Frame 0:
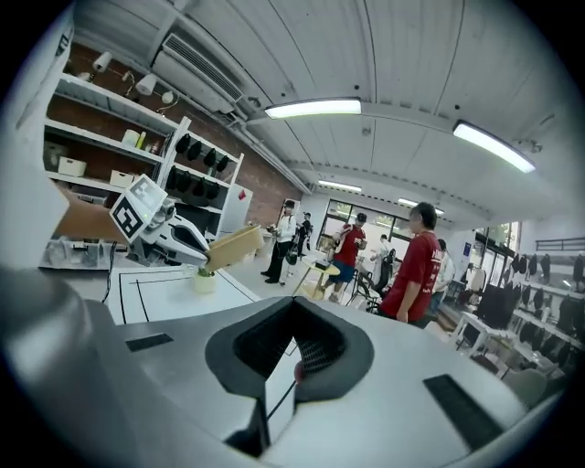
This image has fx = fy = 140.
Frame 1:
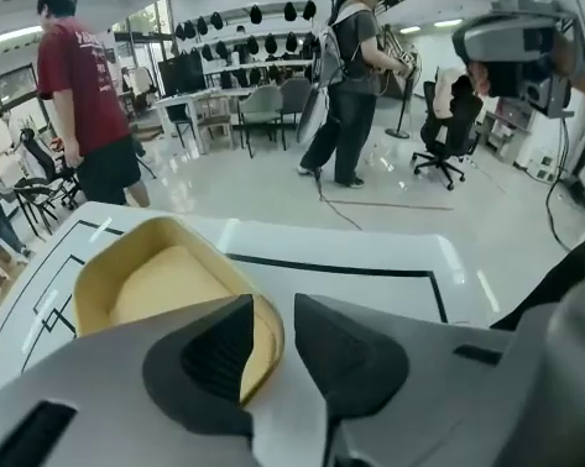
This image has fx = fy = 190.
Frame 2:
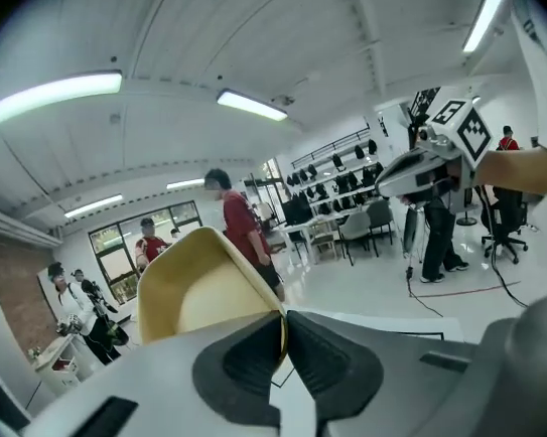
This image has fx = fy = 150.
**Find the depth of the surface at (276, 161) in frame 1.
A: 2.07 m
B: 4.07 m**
A

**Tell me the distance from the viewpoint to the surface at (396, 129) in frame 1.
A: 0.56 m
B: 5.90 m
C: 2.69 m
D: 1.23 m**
C

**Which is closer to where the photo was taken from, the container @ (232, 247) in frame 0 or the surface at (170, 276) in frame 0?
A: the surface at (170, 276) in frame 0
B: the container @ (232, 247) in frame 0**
B

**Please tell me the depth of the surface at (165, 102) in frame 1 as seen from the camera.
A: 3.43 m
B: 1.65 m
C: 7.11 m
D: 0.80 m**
B

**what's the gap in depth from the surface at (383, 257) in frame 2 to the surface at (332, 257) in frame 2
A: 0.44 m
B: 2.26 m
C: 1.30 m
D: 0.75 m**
D

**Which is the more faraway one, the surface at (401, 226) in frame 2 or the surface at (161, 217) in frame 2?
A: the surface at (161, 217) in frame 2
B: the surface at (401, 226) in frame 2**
A

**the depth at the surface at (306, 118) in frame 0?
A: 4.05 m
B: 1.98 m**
B

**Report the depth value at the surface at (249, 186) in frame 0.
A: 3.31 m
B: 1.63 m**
A

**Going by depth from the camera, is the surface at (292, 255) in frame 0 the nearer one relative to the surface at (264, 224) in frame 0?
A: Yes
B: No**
A

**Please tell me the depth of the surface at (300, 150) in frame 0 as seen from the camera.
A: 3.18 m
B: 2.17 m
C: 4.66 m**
A

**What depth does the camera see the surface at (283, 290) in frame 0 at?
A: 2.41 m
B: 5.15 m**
A

